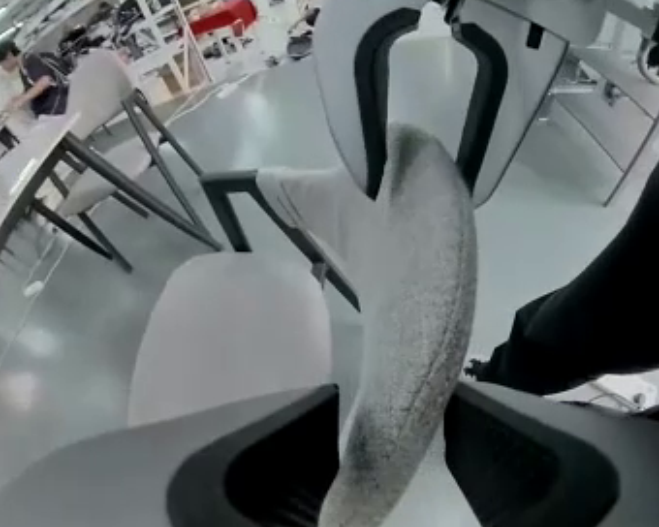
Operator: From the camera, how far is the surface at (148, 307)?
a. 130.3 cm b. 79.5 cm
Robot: a
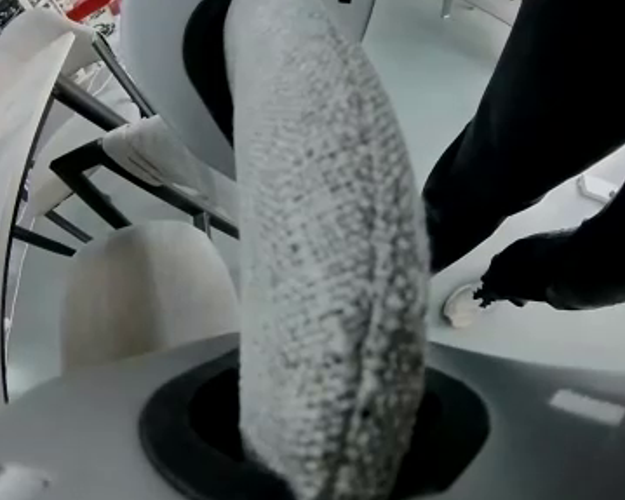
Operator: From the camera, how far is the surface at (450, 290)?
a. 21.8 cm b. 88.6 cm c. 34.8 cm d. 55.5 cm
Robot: b
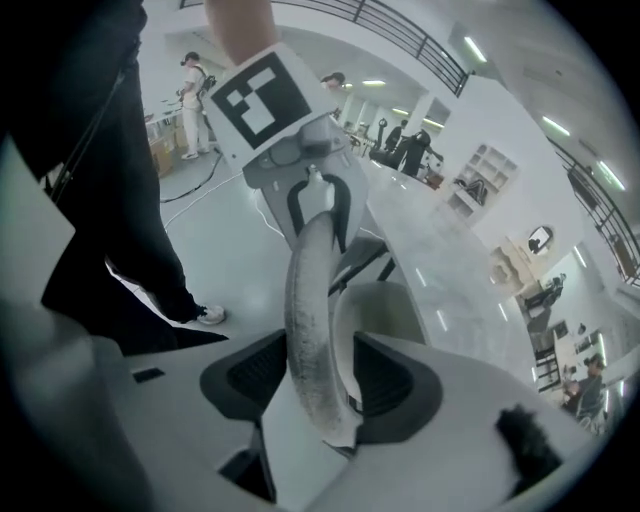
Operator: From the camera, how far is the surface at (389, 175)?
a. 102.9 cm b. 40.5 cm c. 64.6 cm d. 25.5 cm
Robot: c
